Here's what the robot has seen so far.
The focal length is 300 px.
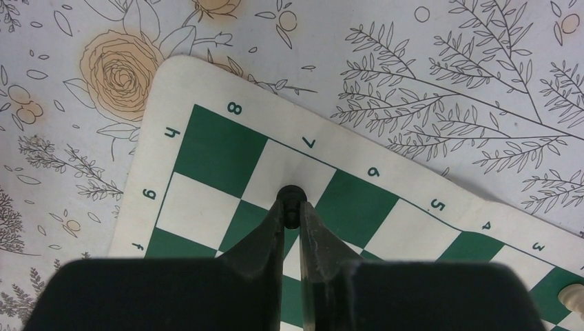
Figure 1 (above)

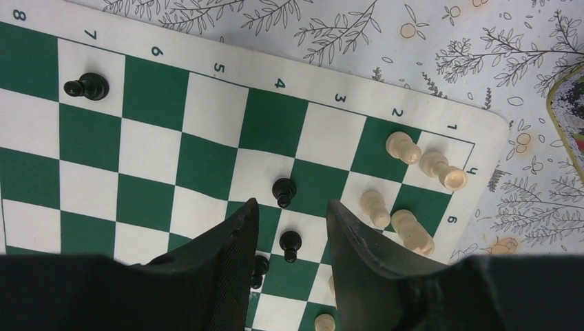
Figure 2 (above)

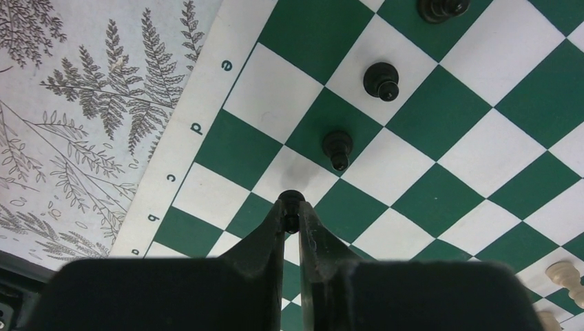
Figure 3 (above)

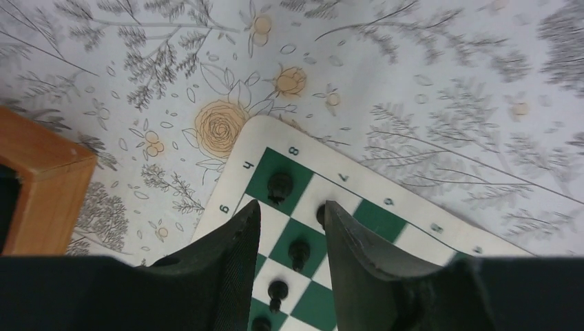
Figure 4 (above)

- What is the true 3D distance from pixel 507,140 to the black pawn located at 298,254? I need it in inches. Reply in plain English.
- I'd say 6.2in.
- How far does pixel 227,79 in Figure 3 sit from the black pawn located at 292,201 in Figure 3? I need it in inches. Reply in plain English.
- They're about 2.6in apart.
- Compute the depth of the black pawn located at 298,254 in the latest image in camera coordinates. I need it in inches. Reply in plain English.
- Its depth is about 8.3in.
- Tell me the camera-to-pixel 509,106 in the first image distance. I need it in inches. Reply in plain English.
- It's 5.4in away.
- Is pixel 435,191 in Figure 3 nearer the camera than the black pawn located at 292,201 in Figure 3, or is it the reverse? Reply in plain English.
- The black pawn located at 292,201 in Figure 3 is nearer the lens.
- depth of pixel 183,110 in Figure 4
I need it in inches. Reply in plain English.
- It's roughly 7.9in from the lens.
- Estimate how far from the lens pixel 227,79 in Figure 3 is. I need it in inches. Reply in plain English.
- The depth is 5.6in.
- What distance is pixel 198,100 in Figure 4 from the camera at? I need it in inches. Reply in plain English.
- 7.8in.
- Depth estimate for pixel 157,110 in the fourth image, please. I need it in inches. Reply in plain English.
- Estimated at 8.0in.
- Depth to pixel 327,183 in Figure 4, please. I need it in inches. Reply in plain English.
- The camera is 8.1in from pixel 327,183 in Figure 4.
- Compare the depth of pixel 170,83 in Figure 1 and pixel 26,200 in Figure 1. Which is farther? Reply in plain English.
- Pixel 26,200 in Figure 1, by depth.
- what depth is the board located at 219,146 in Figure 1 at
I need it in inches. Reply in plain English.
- Approximately 5.7in.
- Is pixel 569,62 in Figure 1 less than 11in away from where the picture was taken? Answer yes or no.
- Yes
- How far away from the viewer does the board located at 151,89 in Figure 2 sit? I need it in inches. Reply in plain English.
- Roughly 6.9in from the viewpoint.
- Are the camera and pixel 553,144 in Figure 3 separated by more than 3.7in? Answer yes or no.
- Yes
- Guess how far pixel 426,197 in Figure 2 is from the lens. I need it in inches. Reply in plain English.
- Its depth is about 8.0in.
